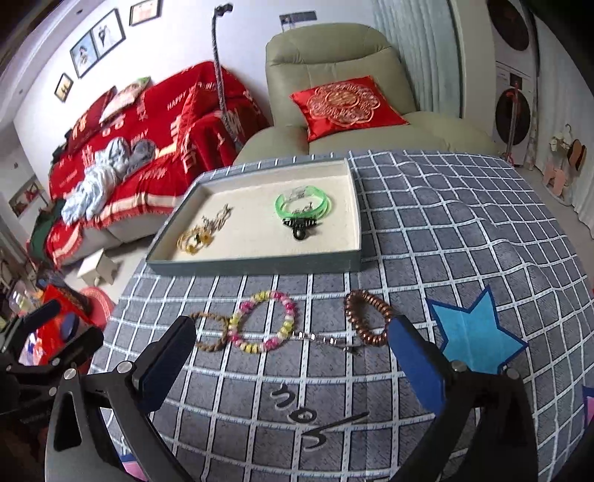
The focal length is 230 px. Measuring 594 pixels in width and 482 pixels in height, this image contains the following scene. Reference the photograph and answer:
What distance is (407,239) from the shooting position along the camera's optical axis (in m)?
0.251

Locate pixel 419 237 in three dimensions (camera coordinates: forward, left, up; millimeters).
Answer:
(249, -158, 19)

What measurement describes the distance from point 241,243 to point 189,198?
17.7 centimetres

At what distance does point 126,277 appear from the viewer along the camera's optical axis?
48.34 inches

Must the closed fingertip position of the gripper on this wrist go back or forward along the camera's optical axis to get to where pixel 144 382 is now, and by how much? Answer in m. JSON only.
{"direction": "back", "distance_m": 0.071}

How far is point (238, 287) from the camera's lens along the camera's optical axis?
26.1cm

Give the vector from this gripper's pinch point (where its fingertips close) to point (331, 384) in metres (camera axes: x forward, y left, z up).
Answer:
(0.039, -0.033, -0.074)

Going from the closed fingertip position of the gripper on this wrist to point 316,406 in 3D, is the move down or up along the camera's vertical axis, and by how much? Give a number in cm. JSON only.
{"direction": "down", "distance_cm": 9.0}

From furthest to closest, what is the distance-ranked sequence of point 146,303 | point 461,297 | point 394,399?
point 146,303
point 461,297
point 394,399

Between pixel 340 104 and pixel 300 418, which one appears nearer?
pixel 300 418

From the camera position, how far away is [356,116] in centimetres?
74.6

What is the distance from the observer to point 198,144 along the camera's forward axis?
0.800 m

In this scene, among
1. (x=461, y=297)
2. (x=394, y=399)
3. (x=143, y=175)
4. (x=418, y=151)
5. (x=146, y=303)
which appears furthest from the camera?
(x=143, y=175)

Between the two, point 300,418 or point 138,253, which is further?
point 138,253

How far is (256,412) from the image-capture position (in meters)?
0.162

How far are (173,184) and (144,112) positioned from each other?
2.902 ft

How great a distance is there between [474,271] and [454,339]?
0.292ft

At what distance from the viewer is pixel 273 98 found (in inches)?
40.08

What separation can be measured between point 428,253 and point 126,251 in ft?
6.002

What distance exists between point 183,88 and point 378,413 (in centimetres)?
175.2

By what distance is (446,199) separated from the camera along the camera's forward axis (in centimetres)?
27.9

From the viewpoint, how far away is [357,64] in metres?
0.857

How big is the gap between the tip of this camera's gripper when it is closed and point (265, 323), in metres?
0.102

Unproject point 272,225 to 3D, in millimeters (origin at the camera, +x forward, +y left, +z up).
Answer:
(318, 26, 39)

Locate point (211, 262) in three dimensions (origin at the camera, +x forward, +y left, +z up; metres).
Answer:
(0.255, 0.092, -0.010)

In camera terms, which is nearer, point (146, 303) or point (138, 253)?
point (146, 303)

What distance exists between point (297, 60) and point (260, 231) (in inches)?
45.23
